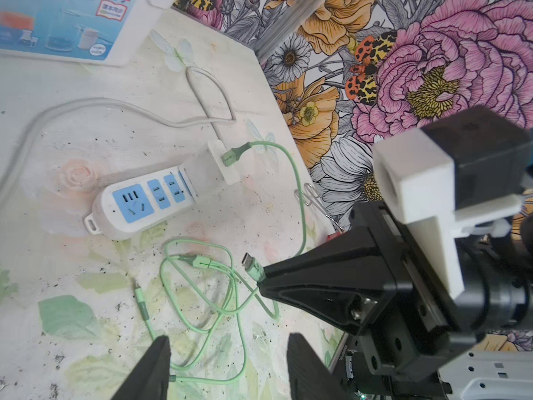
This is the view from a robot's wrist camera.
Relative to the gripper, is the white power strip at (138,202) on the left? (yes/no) yes
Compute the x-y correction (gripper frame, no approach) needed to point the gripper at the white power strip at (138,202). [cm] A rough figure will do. left by 10 cm, then down by 2 cm
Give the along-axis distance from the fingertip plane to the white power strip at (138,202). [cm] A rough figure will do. about 17 cm
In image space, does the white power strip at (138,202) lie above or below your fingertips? above
